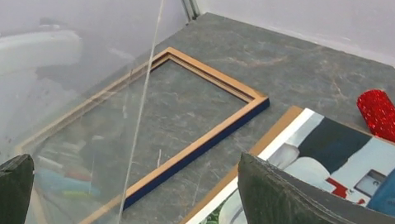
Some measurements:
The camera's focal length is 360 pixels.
Operator: Where along the depth axis is pixel (x=331, y=211), counting from the camera?
Robot: 9.0 centimetres
Operator: How far away does pixel (x=160, y=154) sit from the point where this was shot?
Robot: 62.5 centimetres
Operator: Quick one: how much further out is pixel (x=257, y=45) than pixel (x=155, y=205)?
Robot: 25.1 centimetres
Operator: Is pixel (x=266, y=60) further away from the camera than pixel (x=169, y=163)?
Robot: yes
